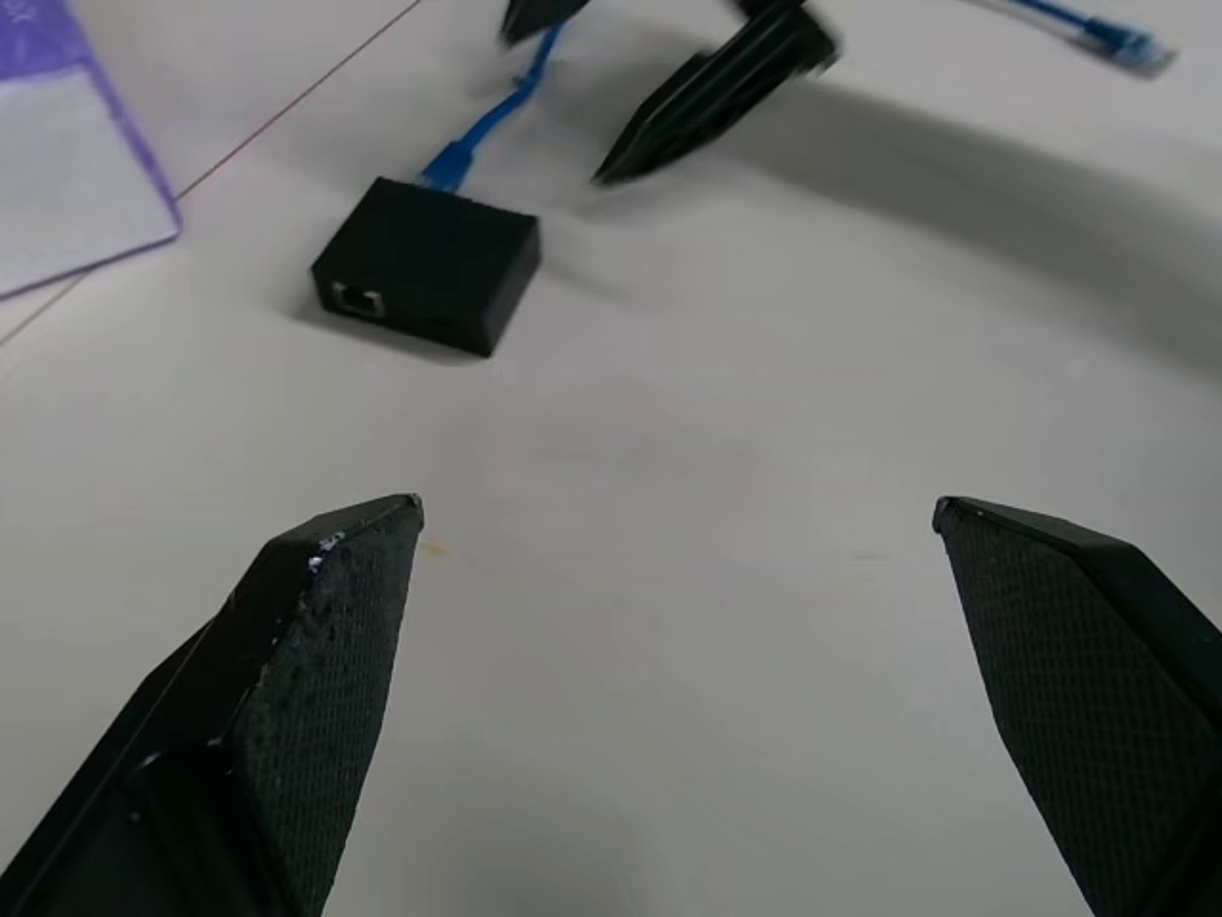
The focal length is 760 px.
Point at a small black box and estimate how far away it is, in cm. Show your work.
Location: (434, 266)
Edge pixels: (336, 236), (524, 291)
Span in the image = √((524 - 336)² + (291 - 236)²) = 196 px
Real span ≈ 5.8 cm
Depth = focal length · real span / span in the image = 760 · 5.8 / 196 = 22.5 cm
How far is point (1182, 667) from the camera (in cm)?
6.0
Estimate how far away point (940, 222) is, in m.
0.264
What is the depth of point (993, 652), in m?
0.088
